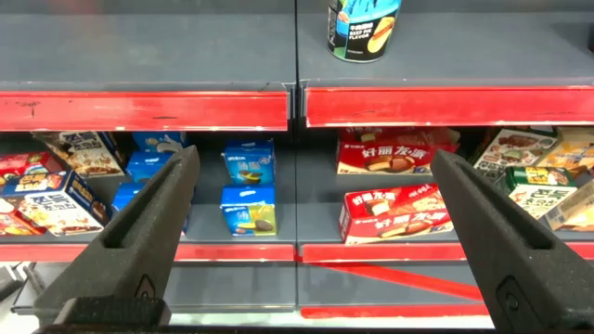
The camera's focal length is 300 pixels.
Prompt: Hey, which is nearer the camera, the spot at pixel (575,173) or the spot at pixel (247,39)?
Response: the spot at pixel (247,39)

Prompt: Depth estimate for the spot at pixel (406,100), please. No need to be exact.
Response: 33 centimetres

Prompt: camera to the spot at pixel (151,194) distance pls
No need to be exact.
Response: 9 centimetres

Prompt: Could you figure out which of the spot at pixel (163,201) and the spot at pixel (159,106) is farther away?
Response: the spot at pixel (159,106)

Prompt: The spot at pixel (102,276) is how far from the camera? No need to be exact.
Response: 7 centimetres

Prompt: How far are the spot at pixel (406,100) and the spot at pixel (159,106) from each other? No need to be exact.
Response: 26 centimetres

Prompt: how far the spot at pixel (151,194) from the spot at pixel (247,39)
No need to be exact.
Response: 32 centimetres

